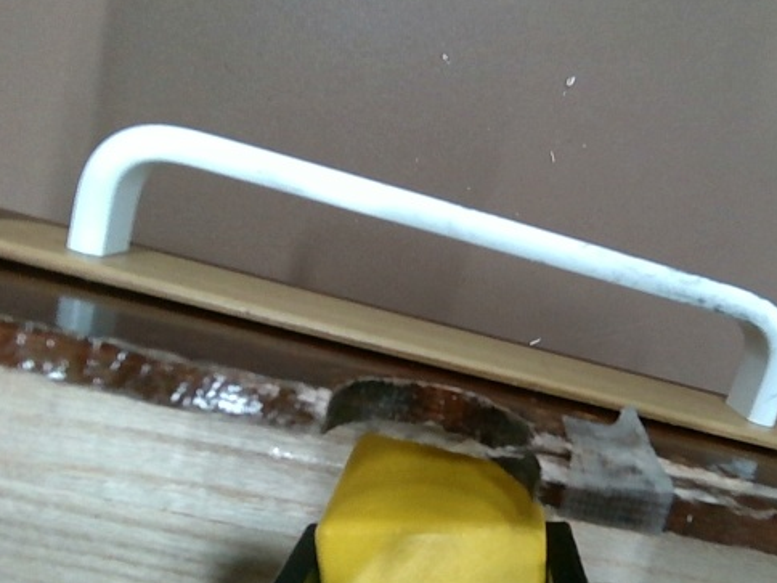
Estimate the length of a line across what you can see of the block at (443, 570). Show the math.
Actual span ≈ 5.0 cm
Edges: (318, 570), (551, 570)
Span in pixels = 551 − 318 = 233 px
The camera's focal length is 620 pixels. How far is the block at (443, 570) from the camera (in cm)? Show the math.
Distance from the camera = focal length × actual span ÷ span in pixels = 620 × 5.0 ÷ 233 = 13.3 cm
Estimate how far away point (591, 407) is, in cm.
13.2
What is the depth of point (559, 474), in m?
0.113
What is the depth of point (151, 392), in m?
0.098
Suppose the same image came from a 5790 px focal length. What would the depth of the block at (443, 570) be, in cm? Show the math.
Distance from the camera = focal length × actual span ÷ span in pixels = 5790 × 5.0 ÷ 233 = 124.2 cm
